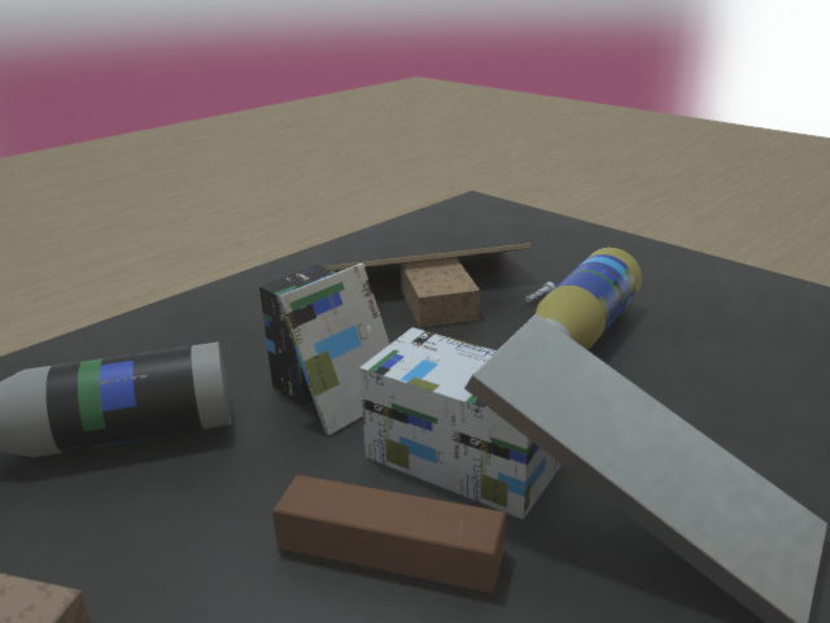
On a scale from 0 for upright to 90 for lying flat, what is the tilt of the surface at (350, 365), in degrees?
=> 24°
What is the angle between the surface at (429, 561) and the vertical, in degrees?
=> 0°
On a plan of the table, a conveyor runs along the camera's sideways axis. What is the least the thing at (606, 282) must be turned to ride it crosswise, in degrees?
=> 34°
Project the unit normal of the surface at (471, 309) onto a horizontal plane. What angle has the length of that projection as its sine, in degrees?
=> 90°
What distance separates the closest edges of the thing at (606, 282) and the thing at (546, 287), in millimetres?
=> 22 millimetres
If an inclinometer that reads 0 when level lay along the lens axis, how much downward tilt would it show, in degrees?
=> 27°
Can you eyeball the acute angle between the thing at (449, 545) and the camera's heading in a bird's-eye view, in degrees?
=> 73°
